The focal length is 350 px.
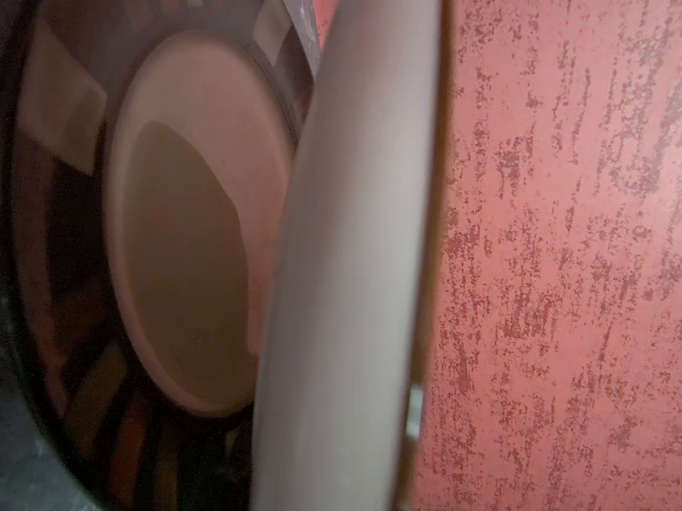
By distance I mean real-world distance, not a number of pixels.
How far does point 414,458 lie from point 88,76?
0.106 metres

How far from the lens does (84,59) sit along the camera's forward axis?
7.5 cm

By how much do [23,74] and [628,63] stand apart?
0.418m

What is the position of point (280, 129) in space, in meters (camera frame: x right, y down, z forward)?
(-0.035, -0.068, 0.198)

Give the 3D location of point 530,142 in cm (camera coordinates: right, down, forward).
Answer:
(18.0, -10.5, 37.8)

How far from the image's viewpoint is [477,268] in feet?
1.543

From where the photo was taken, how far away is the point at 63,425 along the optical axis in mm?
70

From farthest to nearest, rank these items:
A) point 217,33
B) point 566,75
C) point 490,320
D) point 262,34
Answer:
point 490,320
point 566,75
point 262,34
point 217,33

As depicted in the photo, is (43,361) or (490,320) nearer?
(43,361)

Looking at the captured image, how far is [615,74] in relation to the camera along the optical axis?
0.336 metres

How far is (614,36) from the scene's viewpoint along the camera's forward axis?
0.321 m

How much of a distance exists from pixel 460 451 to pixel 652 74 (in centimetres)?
59.4

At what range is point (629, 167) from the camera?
376 millimetres

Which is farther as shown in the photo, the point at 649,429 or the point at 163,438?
the point at 649,429

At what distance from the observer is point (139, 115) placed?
10.2 cm

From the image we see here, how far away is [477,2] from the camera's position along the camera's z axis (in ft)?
1.055

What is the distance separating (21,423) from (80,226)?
2.00 inches

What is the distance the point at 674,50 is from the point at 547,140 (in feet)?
0.318

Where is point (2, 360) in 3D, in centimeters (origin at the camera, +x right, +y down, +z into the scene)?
(-8.4, 2.5, 7.6)

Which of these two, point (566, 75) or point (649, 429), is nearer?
point (566, 75)

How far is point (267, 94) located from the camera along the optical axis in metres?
0.185

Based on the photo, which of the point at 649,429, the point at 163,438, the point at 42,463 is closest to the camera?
the point at 42,463
